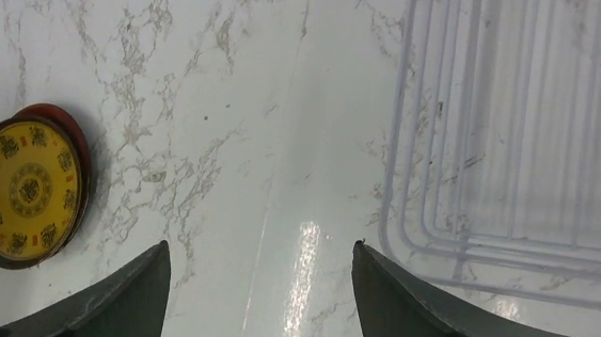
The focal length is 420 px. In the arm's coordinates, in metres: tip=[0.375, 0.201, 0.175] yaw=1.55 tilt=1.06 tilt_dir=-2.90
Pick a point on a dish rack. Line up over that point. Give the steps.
Dish rack: at (496, 202)
Going straight down, the gripper lands at: (358, 255)
Gap right in the picture: about 0.088 m
Gap up in the picture: about 0.032 m
Picture right, in the arm's axes = (cos(yaw), sin(yaw)) = (cos(1.55), sin(1.55)) = (0.021, 1.000)
Picture up, in the arm's axes = (-sin(yaw), cos(yaw)) = (-1.000, 0.021)
Move = gap right * picture right + gap up * picture up = 0.088 * (0.021, 1.000) + 0.032 * (-1.000, 0.021) = (-0.030, 0.089) m
Goal = tip + move = (0.375, 0.201) + (-0.030, 0.089) = (0.345, 0.290) m
Length of the move = sqrt((-0.030)^2 + 0.089^2) = 0.094 m
Lined up before the move (within 0.02 m)? 0.094 >= 0.02, so no
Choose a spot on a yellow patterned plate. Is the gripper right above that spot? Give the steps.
Yellow patterned plate: at (19, 217)
Going straight down, the gripper lands at: (358, 255)
Gap right in the picture: about -0.331 m
Gap up in the picture: about 0.038 m
Picture right, in the arm's axes = (cos(yaw), sin(yaw)) = (cos(1.55), sin(1.55)) = (0.021, 1.000)
Picture up, in the arm's axes = (-sin(yaw), cos(yaw)) = (-1.000, 0.021)
Move = gap right * picture right + gap up * picture up = -0.331 * (0.021, 1.000) + 0.038 * (-1.000, 0.021) = (-0.045, -0.330) m
Goal = tip + move = (0.375, 0.201) + (-0.045, -0.330) = (0.330, -0.129) m
Length of the move = sqrt((-0.045)^2 + (-0.330)^2) = 0.333 m
Lined up (within 0.02 m)? 0.333 >= 0.02, so no
